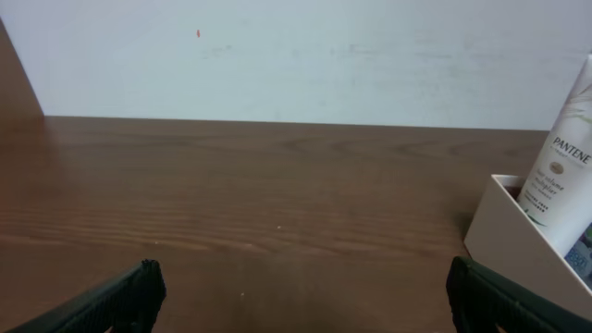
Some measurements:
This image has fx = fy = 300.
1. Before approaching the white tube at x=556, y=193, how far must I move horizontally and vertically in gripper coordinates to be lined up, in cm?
The gripper should go 20.1 cm right and 4.8 cm down.
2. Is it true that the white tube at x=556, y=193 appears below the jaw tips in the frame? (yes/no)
No.
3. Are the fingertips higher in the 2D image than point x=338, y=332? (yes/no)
Yes.
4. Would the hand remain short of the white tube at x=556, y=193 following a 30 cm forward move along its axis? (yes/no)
No
